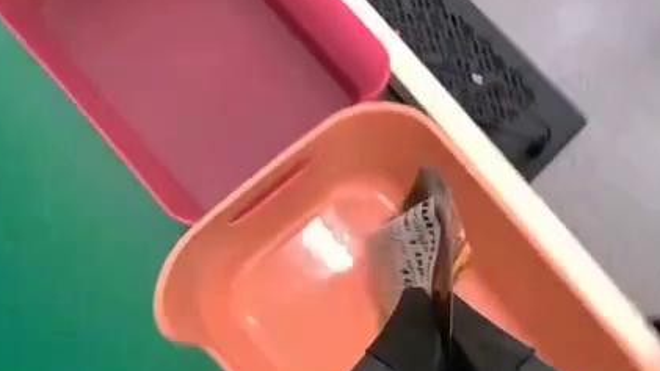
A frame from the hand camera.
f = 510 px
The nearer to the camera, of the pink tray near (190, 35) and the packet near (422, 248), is the packet.
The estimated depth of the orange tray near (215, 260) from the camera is 0.241 meters.
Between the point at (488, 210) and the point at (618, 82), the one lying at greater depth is the point at (618, 82).
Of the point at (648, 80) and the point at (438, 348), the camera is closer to the point at (438, 348).
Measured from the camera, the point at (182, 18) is 0.319 meters away.
